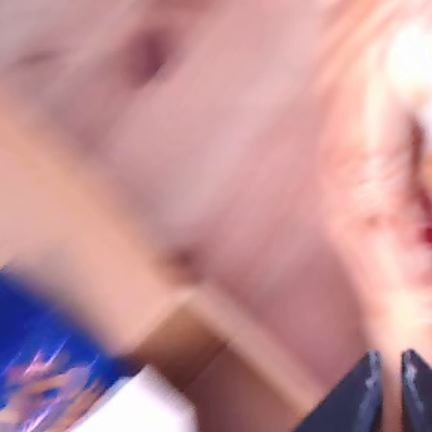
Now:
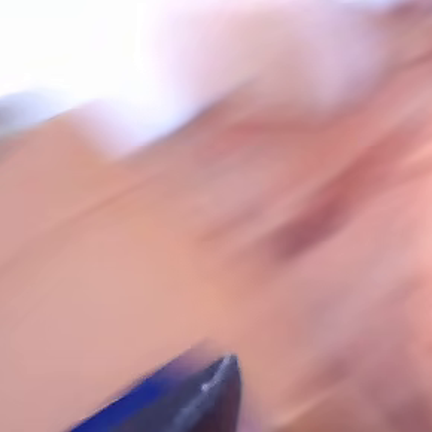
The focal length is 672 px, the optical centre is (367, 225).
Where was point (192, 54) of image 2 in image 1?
out of view
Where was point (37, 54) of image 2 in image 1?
out of view
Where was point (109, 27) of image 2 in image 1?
out of view
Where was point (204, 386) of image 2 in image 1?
on the gripper
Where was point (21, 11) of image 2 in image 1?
out of view
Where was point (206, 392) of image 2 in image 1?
on the gripper
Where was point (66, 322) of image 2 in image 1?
out of view
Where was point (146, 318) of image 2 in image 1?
out of view
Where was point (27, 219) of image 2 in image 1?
out of view
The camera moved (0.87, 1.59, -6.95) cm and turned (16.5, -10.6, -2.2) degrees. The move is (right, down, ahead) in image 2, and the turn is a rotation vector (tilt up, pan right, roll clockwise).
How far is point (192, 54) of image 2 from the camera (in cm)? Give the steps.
Match in image 1: out of view, so can't triangulate
Depth ≈ 60.5 cm
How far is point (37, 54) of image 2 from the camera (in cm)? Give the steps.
Match in image 1: out of view, so can't triangulate
Depth ≈ 51.2 cm
